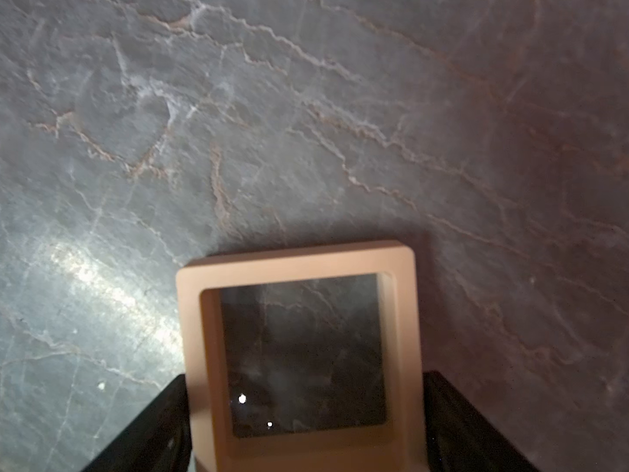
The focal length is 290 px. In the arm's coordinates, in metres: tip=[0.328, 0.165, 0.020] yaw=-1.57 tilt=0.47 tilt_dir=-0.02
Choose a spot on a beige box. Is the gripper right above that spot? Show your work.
Beige box: at (374, 457)
Where the gripper would land: (305, 376)
Error right in the image ~ 0.022 m
Error up in the image ~ -0.018 m
Image right, in the arm's axes = (cos(yaw), sin(yaw)) = (cos(-1.57), sin(-1.57)) = (0.001, -1.000)
Image up, in the arm's axes = (-sin(yaw), cos(yaw)) = (1.000, 0.001)
Move = error right * image right + error up * image up = 0.022 * (0.001, -1.000) + (-0.018) * (1.000, 0.001) = (-0.018, -0.022) m
New position = tip + move = (0.328, 0.165) + (-0.018, -0.022) = (0.310, 0.143) m
Length of the move = sqrt((-0.018)**2 + (-0.022)**2) = 0.028 m
Lined up (within 0.02 m)? 0.028 >= 0.02, so no
